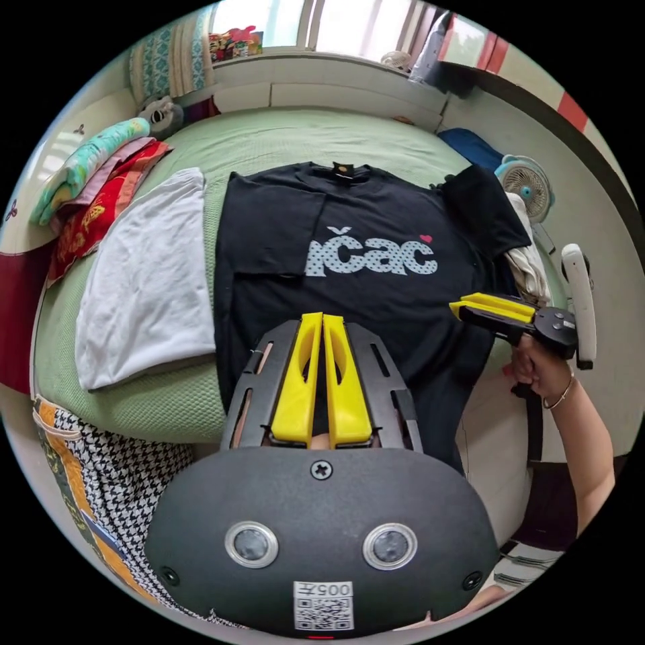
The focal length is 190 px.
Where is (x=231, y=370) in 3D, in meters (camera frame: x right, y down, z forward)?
(-0.114, 0.053, 0.209)

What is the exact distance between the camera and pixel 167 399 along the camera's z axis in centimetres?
19.2

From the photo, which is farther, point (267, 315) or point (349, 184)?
point (349, 184)

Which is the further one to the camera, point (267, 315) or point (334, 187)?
point (334, 187)

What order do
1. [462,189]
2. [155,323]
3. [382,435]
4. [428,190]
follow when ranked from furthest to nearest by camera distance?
[428,190]
[462,189]
[155,323]
[382,435]

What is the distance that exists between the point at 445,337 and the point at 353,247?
19.4 centimetres

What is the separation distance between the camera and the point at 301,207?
0.946 ft

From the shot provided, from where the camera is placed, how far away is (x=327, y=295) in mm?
249

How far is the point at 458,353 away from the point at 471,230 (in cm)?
26.9

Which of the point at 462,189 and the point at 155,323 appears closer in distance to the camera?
the point at 155,323

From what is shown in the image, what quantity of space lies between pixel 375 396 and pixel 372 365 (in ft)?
0.056

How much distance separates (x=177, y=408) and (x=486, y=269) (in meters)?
0.564

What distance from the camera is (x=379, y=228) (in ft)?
0.980

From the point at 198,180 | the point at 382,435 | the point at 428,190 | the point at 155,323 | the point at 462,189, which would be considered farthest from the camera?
the point at 428,190

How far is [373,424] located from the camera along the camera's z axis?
0.212 ft

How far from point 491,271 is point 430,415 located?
0.291 metres

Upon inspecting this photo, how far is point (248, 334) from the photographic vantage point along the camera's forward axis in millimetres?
228

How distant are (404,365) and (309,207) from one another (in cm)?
29.5

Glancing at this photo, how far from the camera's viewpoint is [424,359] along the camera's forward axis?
234mm

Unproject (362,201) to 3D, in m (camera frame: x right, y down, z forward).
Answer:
(0.072, -0.243, 0.317)

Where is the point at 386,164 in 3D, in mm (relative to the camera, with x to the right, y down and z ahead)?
(170, -449, 393)

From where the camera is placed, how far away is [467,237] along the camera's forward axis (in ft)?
0.991

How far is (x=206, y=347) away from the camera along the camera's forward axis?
0.666ft
